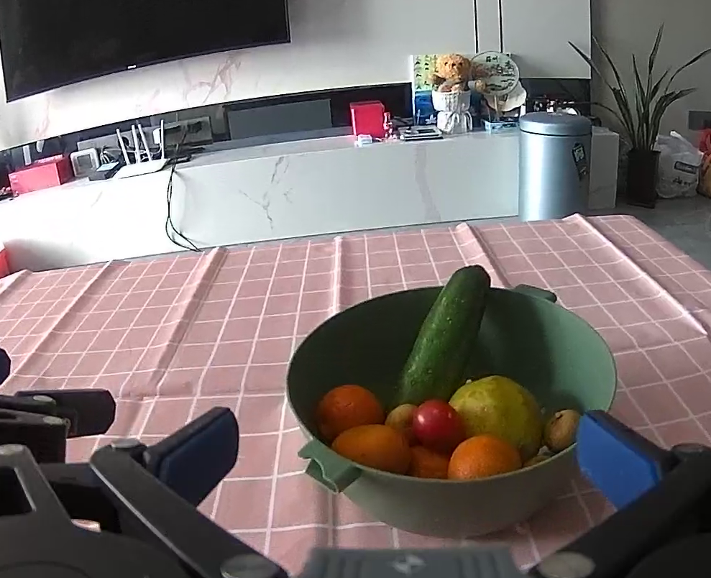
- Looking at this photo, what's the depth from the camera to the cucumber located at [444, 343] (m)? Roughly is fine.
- Somewhere near 0.34 m.
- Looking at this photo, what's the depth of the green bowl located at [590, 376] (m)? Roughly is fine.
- Somewhere near 0.32 m.
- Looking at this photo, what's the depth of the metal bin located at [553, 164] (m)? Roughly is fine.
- Somewhere near 1.60 m.
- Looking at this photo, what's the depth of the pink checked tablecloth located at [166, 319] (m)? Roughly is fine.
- Somewhere near 0.57 m.
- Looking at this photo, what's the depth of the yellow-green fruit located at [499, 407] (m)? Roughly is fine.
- Somewhere near 0.30 m.
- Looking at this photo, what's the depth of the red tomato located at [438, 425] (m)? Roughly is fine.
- Somewhere near 0.29 m.
